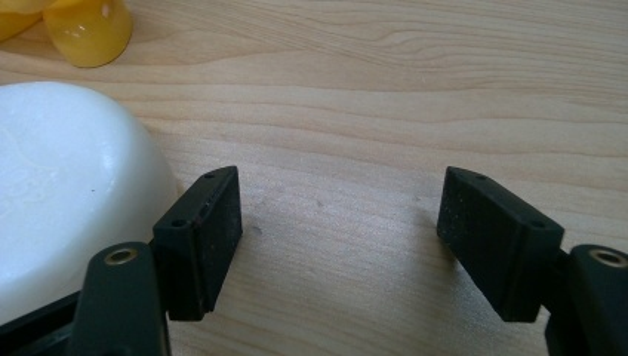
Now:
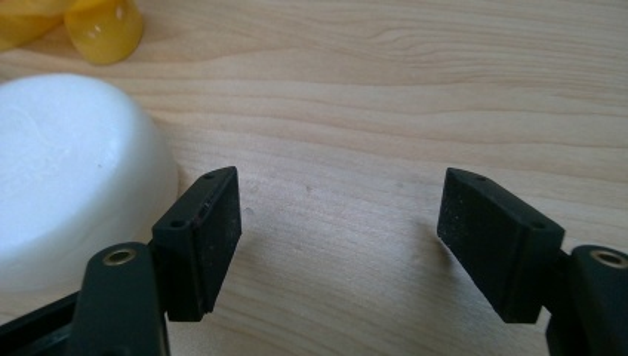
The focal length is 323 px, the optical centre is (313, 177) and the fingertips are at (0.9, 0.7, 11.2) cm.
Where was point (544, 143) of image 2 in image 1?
[561, 152]
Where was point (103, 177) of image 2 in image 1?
[97, 203]
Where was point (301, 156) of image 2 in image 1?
[309, 168]
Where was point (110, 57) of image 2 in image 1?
[96, 58]
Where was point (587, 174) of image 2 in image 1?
[607, 185]
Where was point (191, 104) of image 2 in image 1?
[188, 111]
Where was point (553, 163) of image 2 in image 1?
[572, 174]
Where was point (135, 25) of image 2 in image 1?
[123, 25]
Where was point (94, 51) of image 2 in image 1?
[77, 52]
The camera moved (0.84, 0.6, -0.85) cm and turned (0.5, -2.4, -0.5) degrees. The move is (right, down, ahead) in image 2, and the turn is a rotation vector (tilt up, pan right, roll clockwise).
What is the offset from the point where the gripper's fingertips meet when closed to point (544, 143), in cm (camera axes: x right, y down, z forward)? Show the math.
Match in image 1: (561, 152)
Lens distortion: small
Without the rotation = (561, 152) rotated by (-0.5, 2.4, 0.5) degrees = (583, 156)
Shift in x = 583 - 544 = 39 px
Pixels from centre = 583 - 313 = 270 px
Depth = (focal length · move right - pixels from centre · move ahead) / shift = (323 · 0.84 - 270 · (-0.85)) / 39 = (271.32 - (-229.5)) / 39 = 500.82 / 39 = 12.8 cm
Right of the camera = (x - centre x) · depth / focal length = (544 - 313) · 12.8 / 323 = 9.2 cm
Down from the camera = (y - centre y) · depth / focal length = (143 - 177) · 12.8 / 323 = -1.3 cm
Offset = (right, down, depth) - fingertips = (9.2, -1.3, 12.8) - (0.9, 0.7, 11.2) = (8.3, -2.0, 1.6) cm
Would closing now pinch that exact spot? no
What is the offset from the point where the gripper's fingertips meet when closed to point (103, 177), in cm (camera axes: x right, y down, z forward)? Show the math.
Match in image 1: (97, 203)
Lens distortion: small
Without the rotation = (97, 203) rotated by (-0.5, 2.4, 0.5) degrees = (116, 203)
Shift in y = 203 - 177 = 26 px
Pixels from centre = 203 - 177 = 26 px
Depth = (focal length · move down - pixels from centre · move ahead) / shift = (323 · 0.6 - 26 · (-0.85)) / 26 = (193.8 - (-22.1)) / 26 = 215.9 / 26 = 8.3 cm
Right of the camera = (x - centre x) · depth / focal length = (103 - 313) · 8.3 / 323 = -5.4 cm
Down from the camera = (y - centre y) · depth / focal length = (177 - 177) · 8.3 / 323 = 0.0 cm
Offset = (right, down, depth) - fingertips = (-5.4, 0.0, 8.3) - (0.9, 0.7, 11.2) = (-6.3, -0.7, -2.9) cm
Would closing now pinch that exact spot? no
